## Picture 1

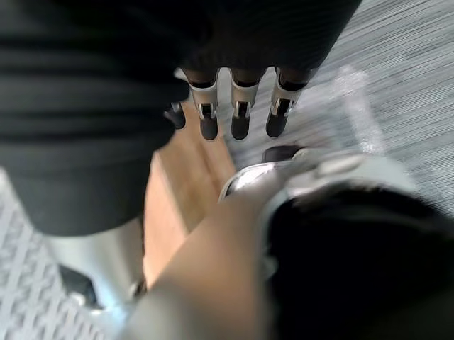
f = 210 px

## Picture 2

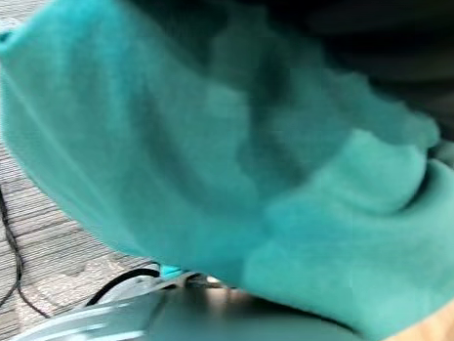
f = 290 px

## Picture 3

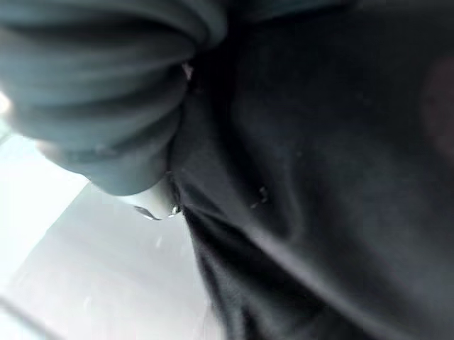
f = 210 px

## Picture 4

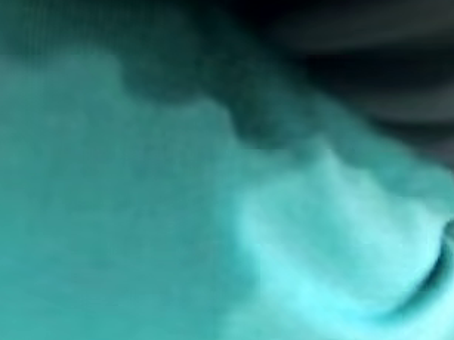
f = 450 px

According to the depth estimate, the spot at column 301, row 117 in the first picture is 60.4 centimetres from the camera.
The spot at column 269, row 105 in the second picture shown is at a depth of 7.6 centimetres.
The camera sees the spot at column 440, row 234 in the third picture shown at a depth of 6.7 centimetres.
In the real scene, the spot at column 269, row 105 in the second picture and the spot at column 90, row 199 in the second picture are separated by 5.9 centimetres, point to point.
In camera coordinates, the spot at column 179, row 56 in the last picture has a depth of 7.6 centimetres.
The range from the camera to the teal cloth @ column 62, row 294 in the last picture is 7.7 centimetres.
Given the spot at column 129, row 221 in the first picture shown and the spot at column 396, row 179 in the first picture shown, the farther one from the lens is the spot at column 396, row 179 in the first picture shown.
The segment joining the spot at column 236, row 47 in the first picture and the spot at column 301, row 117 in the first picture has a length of 59.2 centimetres.
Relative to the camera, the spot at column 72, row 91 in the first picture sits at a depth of 4.3 centimetres.
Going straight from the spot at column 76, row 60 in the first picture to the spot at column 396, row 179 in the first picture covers 16.5 centimetres.
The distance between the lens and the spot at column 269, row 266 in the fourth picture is 7.9 centimetres.
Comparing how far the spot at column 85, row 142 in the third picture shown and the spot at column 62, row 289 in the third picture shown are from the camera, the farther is the spot at column 62, row 289 in the third picture shown.
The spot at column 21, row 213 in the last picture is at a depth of 7.5 centimetres.
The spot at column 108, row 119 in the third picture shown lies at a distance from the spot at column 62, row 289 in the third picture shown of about 77.9 centimetres.
